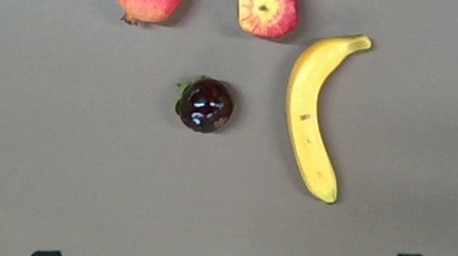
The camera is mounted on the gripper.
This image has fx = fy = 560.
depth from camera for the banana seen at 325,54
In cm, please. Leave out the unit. 60.8
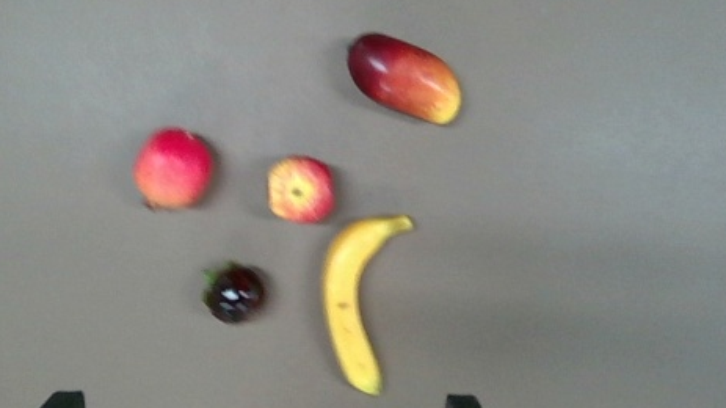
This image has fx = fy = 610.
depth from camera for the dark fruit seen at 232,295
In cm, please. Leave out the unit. 61.0
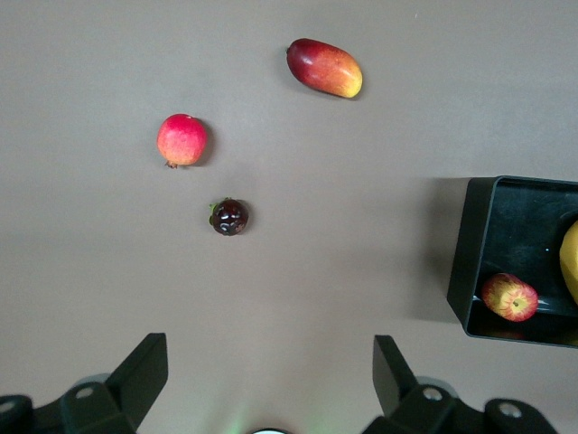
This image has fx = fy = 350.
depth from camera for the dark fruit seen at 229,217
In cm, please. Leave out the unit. 56.1
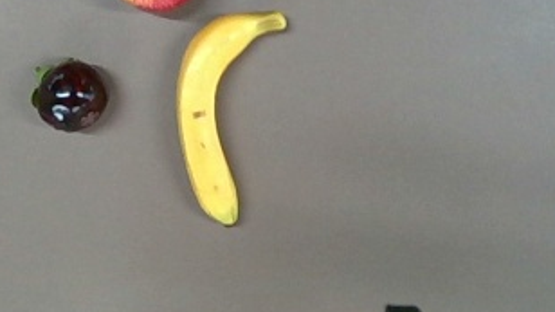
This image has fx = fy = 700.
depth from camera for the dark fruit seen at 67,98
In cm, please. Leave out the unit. 58.0
